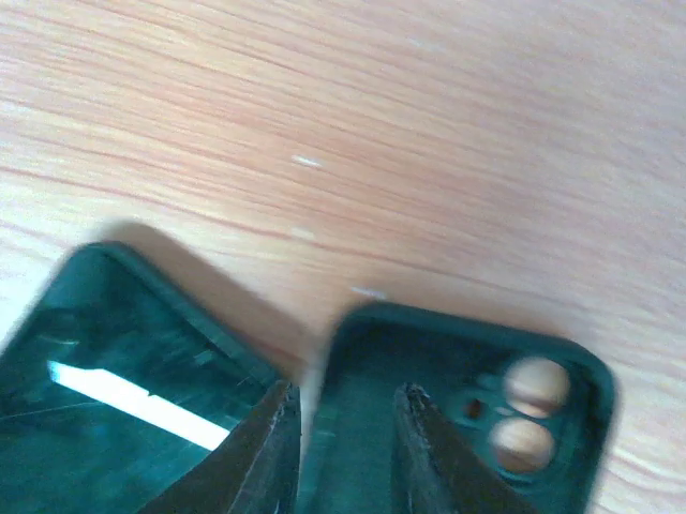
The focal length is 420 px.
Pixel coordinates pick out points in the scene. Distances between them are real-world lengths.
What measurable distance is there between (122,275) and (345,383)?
2.50 inches

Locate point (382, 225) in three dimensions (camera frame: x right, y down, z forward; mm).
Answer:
(10, -8, 109)

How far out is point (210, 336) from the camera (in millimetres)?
108

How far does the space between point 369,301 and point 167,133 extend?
0.067 meters

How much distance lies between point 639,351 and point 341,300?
0.084 metres

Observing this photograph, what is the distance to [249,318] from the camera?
11.4cm

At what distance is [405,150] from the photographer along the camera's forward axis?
4.15 inches

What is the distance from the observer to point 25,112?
10.4 centimetres

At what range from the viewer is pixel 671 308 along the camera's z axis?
0.113 m

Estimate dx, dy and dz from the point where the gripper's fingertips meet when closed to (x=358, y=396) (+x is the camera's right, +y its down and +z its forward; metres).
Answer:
(0.003, 0.005, 0.014)

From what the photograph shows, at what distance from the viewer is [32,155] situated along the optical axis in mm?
106

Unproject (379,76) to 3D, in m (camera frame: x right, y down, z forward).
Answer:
(0.009, -0.044, 0.102)

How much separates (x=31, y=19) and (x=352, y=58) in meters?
0.078

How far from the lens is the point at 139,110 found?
10.4 centimetres

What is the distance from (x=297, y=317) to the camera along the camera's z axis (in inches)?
4.49

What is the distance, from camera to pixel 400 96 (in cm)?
10.3

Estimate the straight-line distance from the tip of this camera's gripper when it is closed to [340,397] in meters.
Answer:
0.016

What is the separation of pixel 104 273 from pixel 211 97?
52 mm

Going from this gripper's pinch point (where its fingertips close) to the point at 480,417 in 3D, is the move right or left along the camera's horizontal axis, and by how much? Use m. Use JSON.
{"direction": "right", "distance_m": 0.037}

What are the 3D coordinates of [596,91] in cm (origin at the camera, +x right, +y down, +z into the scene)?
(6.3, -4.0, 10.3)

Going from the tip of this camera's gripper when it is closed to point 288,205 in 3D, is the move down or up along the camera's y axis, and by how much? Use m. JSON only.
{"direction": "up", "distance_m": 0.045}

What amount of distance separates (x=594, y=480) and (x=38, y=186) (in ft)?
0.552
